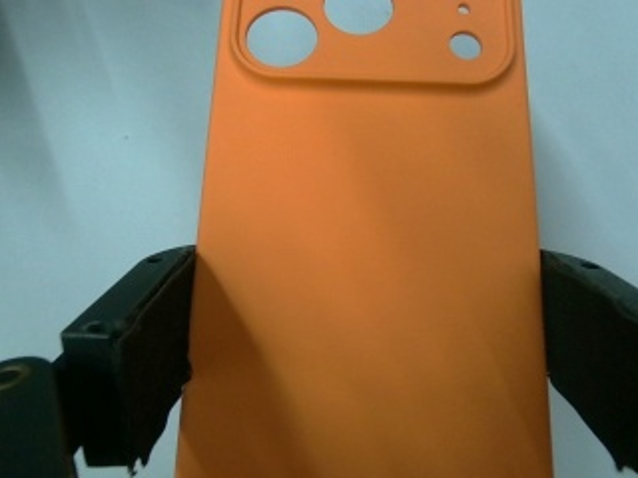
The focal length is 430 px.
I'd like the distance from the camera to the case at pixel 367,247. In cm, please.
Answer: 8.2 cm
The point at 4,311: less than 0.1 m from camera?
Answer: nope
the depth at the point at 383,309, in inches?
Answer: 3.1 in
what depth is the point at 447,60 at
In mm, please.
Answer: 88 mm
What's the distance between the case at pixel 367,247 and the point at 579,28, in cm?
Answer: 17.6 cm
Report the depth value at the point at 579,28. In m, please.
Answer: 0.187 m
